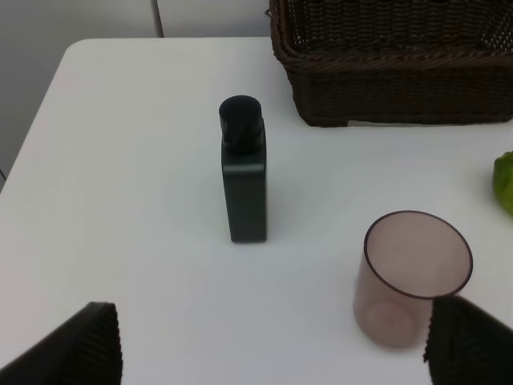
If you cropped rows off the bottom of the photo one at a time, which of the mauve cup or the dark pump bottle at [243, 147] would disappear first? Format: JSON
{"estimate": "the mauve cup"}
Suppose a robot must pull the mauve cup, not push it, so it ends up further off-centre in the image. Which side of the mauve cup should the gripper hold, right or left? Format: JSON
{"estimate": "right"}
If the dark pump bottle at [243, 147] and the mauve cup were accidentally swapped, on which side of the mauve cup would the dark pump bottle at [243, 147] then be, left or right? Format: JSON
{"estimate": "right"}
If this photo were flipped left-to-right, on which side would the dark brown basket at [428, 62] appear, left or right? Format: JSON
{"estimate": "left"}
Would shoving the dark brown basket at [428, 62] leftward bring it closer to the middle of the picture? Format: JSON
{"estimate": "yes"}
